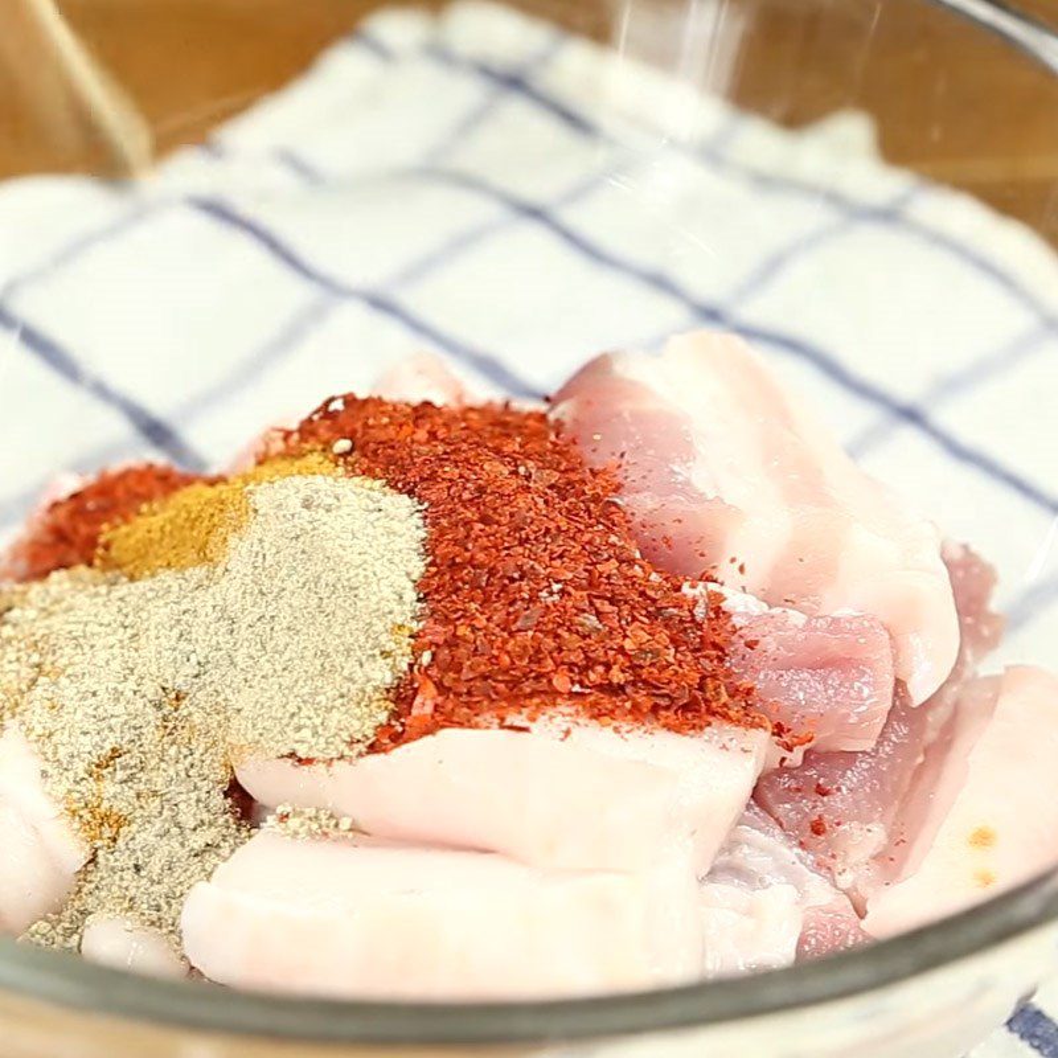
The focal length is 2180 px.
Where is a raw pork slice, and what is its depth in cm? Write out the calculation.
Pixel: (538, 791)
Edges: (245, 787), (749, 795)
Size in the image = sqrt((749 - 245)**2 + (795 - 787)**2) = 504 px
Actual size ~ 5.0 cm
Distance from the camera = focal length * actual size / size in the image = 2180 * 5.0 / 504 = 21.6 cm
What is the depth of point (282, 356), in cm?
31.1
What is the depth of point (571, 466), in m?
0.250
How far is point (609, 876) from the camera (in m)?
0.209
